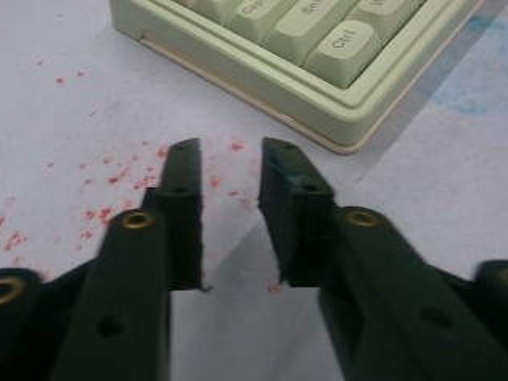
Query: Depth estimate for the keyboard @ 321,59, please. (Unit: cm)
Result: 11.7
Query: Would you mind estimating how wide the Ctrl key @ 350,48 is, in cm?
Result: 2.3
